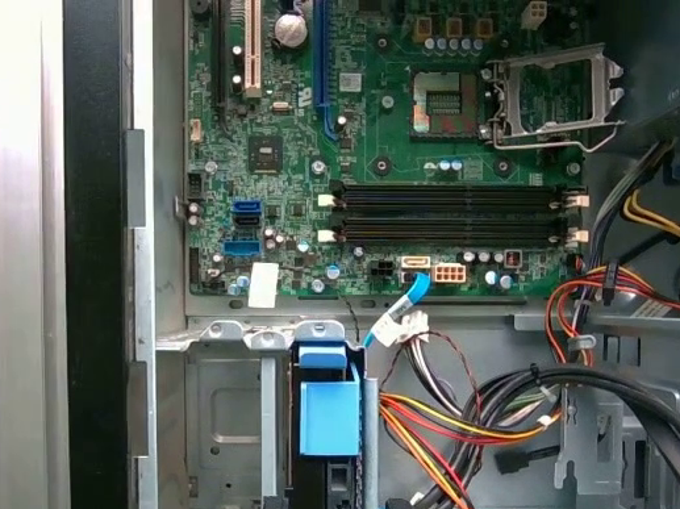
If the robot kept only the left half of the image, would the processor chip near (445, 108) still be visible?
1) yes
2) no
2

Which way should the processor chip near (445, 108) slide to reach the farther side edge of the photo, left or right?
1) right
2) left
2

